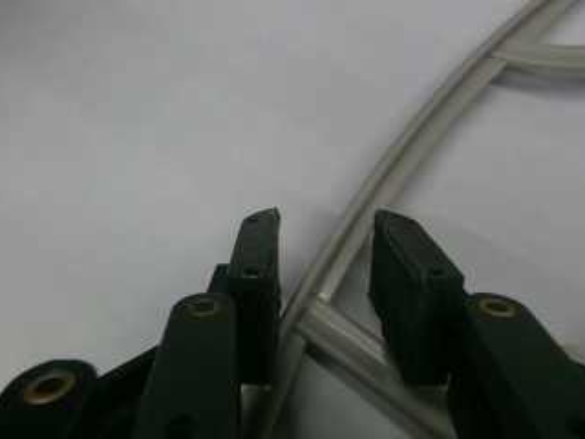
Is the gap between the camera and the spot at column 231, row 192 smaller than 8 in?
yep
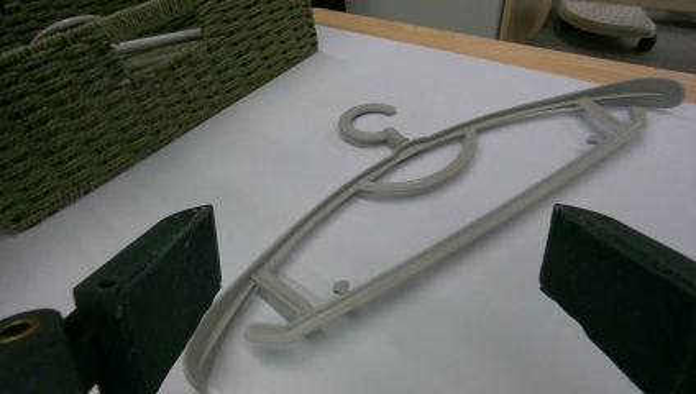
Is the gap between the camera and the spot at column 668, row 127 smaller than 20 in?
yep
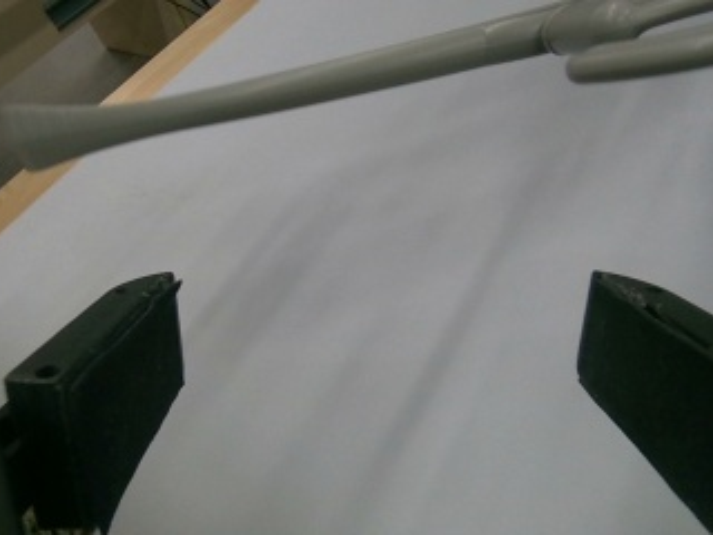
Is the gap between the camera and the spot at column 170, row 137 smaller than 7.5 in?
nope
